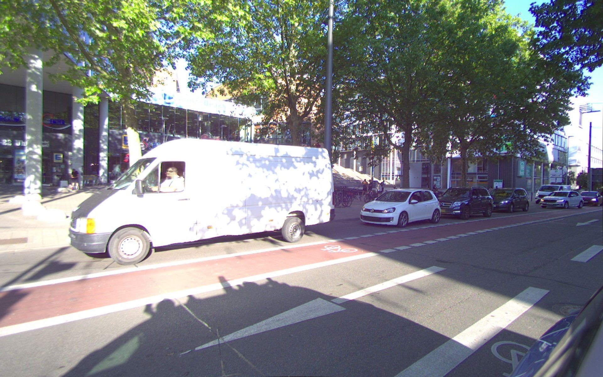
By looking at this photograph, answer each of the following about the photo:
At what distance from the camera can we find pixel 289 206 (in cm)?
830

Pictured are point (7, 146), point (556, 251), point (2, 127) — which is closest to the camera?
point (556, 251)

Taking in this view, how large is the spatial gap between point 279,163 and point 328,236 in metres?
2.71

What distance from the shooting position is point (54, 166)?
2852cm

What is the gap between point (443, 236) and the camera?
9495 mm

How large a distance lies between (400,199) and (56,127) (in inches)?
1417

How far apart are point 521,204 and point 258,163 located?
2113 cm

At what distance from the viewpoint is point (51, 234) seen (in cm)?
818

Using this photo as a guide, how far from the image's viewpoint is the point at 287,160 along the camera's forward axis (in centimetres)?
838

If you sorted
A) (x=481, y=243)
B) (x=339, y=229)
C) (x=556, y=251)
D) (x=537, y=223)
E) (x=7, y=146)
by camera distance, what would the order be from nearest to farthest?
(x=556, y=251) < (x=481, y=243) < (x=339, y=229) < (x=537, y=223) < (x=7, y=146)

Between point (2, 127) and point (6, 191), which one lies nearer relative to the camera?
point (6, 191)

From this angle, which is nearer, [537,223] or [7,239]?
[7,239]

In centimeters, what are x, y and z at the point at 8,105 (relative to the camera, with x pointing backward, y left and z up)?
(-3448, 3194, 848)

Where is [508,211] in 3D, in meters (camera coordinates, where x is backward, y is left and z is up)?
(-20.31, -13.74, -1.64)

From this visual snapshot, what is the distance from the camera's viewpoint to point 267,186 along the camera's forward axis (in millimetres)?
7842

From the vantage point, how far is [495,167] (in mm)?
53938

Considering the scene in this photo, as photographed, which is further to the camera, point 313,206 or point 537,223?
point 537,223

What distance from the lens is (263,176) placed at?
7791mm

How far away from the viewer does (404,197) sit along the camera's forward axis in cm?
1353

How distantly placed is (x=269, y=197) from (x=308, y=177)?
4.71 feet

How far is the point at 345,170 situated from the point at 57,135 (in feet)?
192

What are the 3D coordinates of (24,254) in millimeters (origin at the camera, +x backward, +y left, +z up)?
(-6420, 5624, -1384)

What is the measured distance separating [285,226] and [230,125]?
4380 cm
